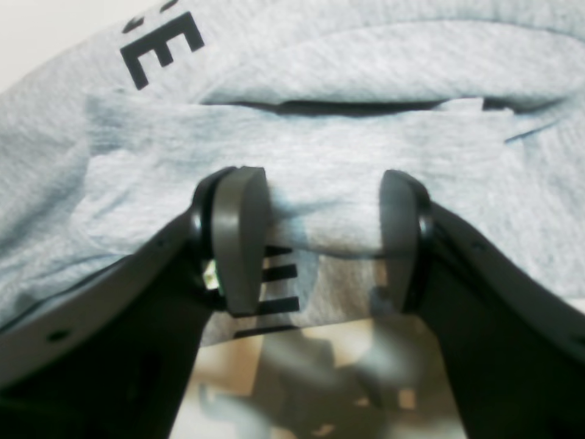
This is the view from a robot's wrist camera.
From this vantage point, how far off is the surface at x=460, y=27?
0.104 m
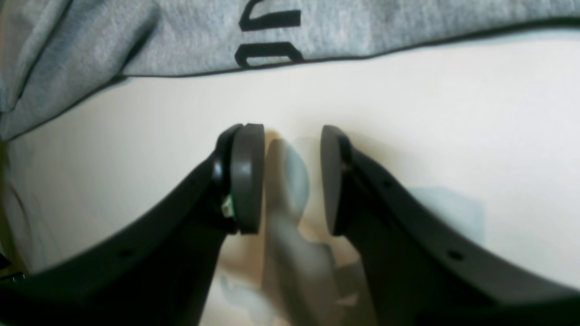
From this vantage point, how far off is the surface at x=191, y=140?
0.170 m
